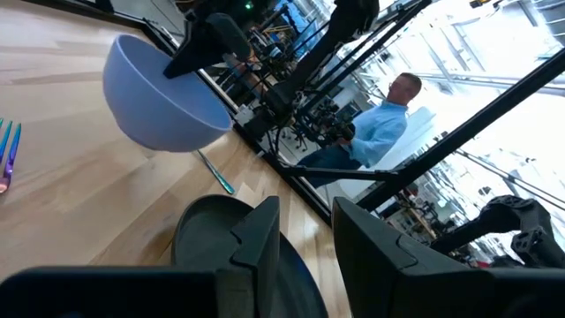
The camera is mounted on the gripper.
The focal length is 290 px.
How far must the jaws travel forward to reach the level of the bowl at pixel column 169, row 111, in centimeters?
Roughly 16.3 centimeters ahead of the tips.
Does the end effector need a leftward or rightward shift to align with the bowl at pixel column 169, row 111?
Left, no doubt.
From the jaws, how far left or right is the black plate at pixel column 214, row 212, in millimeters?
Probably 105 millimeters left.
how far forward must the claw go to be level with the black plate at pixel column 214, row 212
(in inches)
The black plate at pixel column 214, row 212: 9.5 inches.
